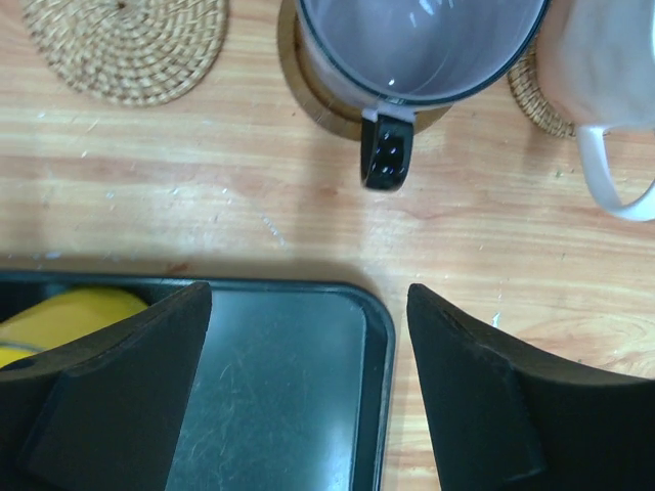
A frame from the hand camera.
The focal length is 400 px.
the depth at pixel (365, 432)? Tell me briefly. The z-distance from the camera to pixel (365, 432) is 28 cm.
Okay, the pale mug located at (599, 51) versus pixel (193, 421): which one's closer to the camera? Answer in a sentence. From the camera's viewpoint, the closer of the pale mug located at (599, 51) and pixel (193, 421) is the pale mug located at (599, 51).
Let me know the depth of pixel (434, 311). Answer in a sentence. By my estimate, pixel (434, 311) is 12 cm from the camera.
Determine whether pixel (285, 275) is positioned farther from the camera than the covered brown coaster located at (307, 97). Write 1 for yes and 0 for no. 1
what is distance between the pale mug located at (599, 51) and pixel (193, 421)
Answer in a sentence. The straight-line distance between the pale mug located at (599, 51) and pixel (193, 421) is 31 cm.
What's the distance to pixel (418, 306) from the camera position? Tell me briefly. The camera sees pixel (418, 306) at a depth of 14 cm.
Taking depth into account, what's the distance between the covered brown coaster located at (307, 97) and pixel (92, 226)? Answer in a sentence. A string stretched from the covered brown coaster located at (307, 97) to pixel (92, 226) would measure 15 cm.
